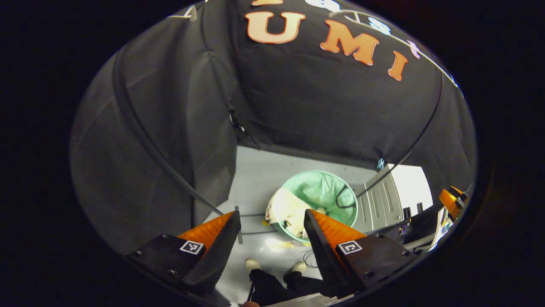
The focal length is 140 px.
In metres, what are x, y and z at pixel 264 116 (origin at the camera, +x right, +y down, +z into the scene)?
(-0.064, -0.366, 1.072)

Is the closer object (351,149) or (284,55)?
(284,55)

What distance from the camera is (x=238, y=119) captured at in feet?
3.621

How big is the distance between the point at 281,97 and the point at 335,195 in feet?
2.692

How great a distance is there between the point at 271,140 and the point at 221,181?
2.077 feet

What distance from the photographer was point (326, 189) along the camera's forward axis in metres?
0.748

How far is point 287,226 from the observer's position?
60.9 cm

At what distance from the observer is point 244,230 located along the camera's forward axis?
2.878 ft

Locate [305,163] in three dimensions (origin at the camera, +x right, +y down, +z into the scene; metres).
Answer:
(0.362, 0.101, 1.417)

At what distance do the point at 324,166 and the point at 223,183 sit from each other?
1058 millimetres

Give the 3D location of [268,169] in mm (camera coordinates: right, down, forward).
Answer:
(-38, 154, 1321)

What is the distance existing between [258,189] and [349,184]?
977 millimetres

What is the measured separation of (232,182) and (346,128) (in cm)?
114.5

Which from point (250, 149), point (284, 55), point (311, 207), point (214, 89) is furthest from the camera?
point (250, 149)

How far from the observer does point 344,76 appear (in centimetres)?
66.7

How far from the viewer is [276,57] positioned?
2.109 feet

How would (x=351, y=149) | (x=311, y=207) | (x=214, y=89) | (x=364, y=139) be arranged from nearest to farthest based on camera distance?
(x=214, y=89)
(x=311, y=207)
(x=364, y=139)
(x=351, y=149)

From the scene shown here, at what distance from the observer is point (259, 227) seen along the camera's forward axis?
0.909m

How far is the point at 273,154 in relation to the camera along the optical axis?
1.453m

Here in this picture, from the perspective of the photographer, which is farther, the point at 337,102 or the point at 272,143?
the point at 272,143

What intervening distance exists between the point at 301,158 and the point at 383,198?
0.972 m

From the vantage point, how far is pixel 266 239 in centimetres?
83.8

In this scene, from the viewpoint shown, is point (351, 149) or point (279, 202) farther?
point (351, 149)
